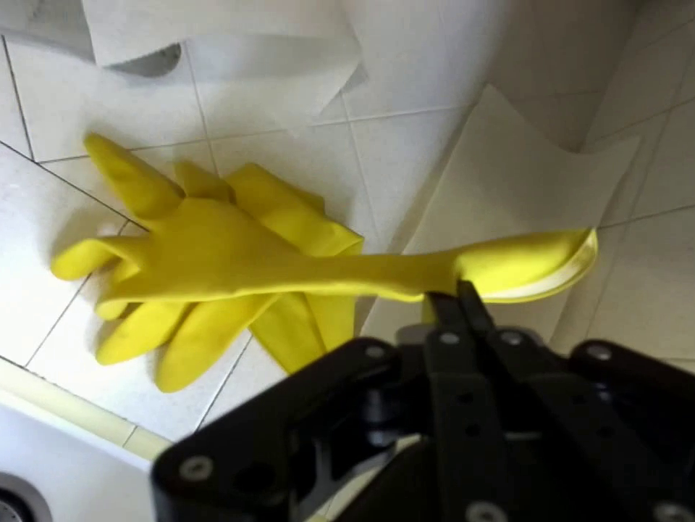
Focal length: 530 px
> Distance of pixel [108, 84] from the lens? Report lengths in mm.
About 358 mm.
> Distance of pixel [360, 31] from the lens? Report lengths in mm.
About 429 mm.
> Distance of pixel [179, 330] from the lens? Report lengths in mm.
About 330 mm.
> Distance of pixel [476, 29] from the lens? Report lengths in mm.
About 472 mm.
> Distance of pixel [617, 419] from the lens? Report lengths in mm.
About 93 mm.
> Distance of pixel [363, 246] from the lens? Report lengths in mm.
About 411 mm.
